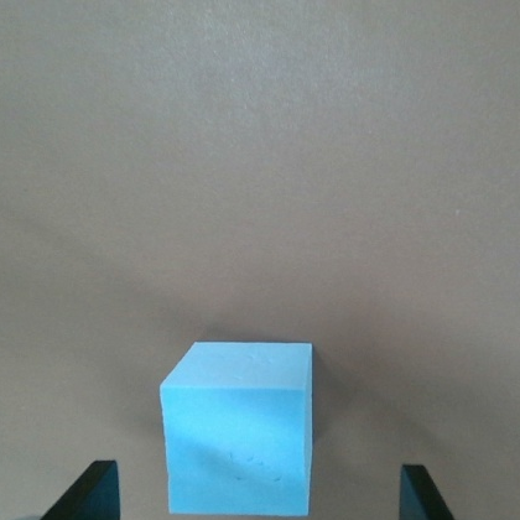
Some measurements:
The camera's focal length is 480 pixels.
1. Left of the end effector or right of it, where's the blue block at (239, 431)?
Left, that's it.
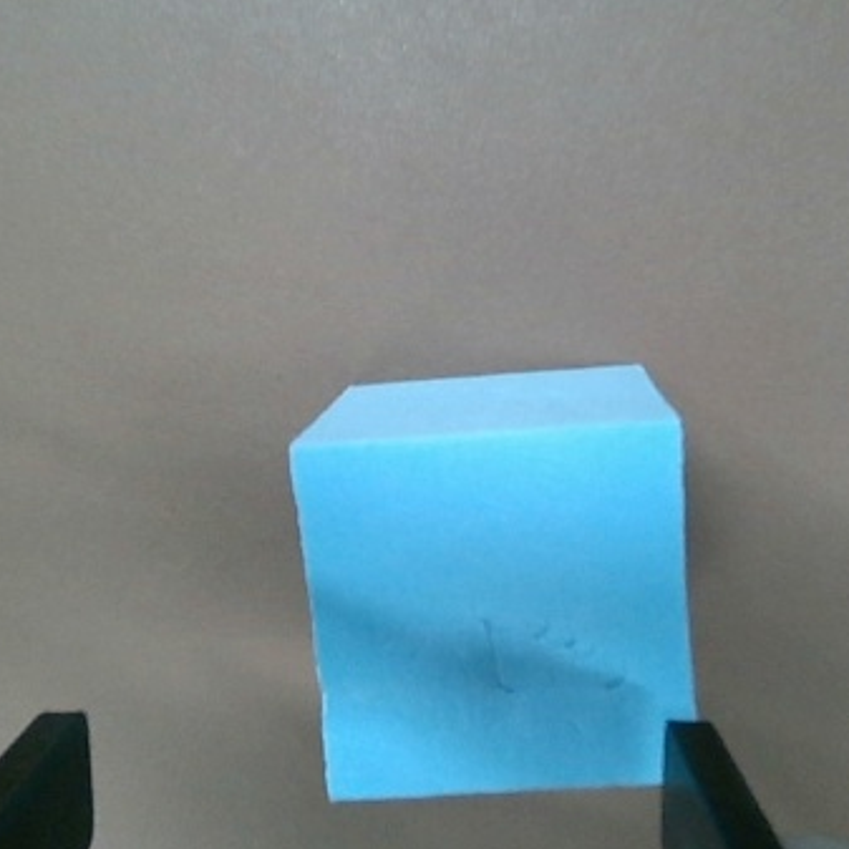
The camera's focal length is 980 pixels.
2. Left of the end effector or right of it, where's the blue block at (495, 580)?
Right, that's it.
